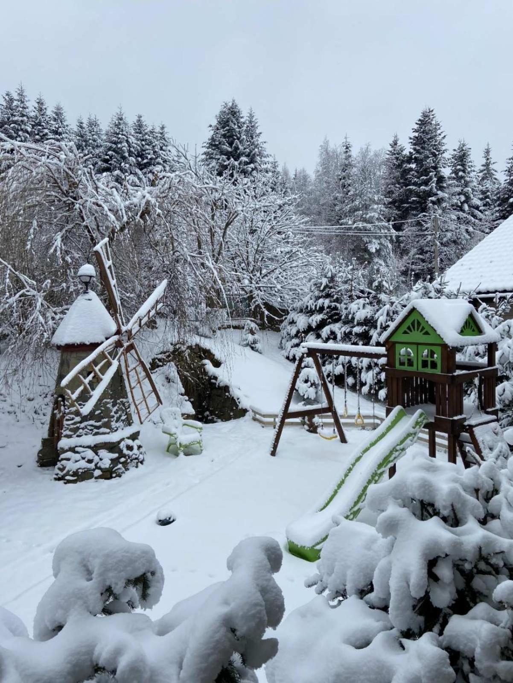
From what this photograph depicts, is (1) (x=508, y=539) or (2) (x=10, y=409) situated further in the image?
(2) (x=10, y=409)

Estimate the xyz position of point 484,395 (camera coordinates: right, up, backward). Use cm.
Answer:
(257, -61, -495)

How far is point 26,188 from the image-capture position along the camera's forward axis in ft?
22.7

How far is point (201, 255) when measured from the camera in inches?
346

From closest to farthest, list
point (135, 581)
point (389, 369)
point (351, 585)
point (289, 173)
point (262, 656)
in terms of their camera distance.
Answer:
point (262, 656), point (135, 581), point (351, 585), point (389, 369), point (289, 173)

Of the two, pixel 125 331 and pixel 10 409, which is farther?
pixel 10 409

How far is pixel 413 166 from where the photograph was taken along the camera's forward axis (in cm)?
2261

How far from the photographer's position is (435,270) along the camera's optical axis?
18.1 m

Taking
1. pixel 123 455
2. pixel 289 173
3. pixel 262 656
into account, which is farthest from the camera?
pixel 289 173

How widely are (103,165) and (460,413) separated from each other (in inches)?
809

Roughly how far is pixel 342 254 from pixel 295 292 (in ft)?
22.0

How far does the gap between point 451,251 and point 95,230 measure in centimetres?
1751

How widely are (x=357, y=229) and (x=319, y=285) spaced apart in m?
9.28

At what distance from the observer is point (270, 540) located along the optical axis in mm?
1246

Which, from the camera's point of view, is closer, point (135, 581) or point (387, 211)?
point (135, 581)

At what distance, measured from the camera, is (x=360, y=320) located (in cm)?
1188

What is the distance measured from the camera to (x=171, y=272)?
26.7 ft

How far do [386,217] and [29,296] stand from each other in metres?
20.1

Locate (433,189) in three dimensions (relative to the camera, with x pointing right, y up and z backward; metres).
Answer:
(8.54, 7.32, -21.19)

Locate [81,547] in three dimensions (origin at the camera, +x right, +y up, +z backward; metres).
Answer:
(-0.49, -0.57, -1.23)

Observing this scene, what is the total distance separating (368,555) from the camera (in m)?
1.58

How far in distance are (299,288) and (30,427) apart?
387 inches

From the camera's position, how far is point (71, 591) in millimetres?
1138
